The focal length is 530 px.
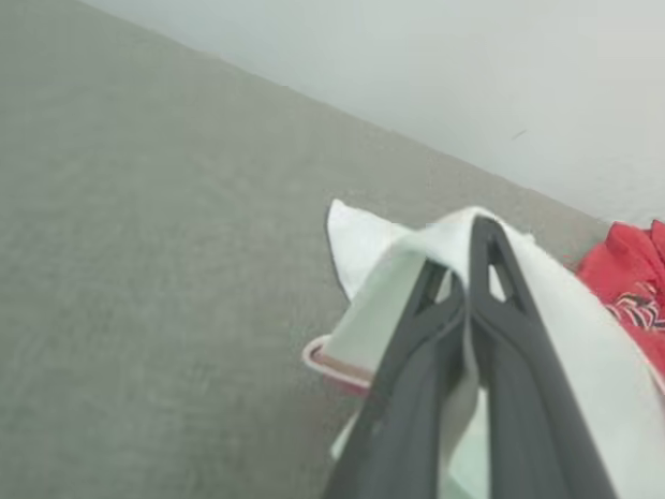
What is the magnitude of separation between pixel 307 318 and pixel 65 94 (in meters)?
0.179

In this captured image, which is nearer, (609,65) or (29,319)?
(29,319)

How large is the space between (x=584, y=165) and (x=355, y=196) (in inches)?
15.88

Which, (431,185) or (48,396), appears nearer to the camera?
(48,396)

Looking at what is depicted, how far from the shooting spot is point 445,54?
1.756ft

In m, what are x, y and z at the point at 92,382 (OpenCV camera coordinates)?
(-0.078, 0.044, 0.197)

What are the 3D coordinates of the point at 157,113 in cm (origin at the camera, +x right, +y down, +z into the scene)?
(-9.8, -7.9, 32.2)

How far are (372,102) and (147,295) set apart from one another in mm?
407

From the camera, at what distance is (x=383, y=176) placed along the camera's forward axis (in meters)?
0.374

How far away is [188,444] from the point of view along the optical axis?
192mm

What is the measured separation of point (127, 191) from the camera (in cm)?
26.3

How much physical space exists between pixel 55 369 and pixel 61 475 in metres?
0.036

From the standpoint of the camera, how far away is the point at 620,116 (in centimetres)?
55.6

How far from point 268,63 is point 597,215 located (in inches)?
17.67

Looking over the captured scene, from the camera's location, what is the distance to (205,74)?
0.389 meters

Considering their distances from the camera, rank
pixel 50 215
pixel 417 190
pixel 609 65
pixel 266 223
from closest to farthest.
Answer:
pixel 50 215 → pixel 266 223 → pixel 417 190 → pixel 609 65

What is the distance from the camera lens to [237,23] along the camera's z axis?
0.537 meters

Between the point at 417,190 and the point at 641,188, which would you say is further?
the point at 641,188

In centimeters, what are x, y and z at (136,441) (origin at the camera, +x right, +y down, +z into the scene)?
(-6.2, 6.2, 18.8)

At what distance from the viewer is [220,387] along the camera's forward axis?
209 mm

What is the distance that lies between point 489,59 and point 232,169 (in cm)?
35.6

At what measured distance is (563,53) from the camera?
0.522 meters

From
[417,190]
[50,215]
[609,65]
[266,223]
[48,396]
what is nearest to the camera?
[48,396]
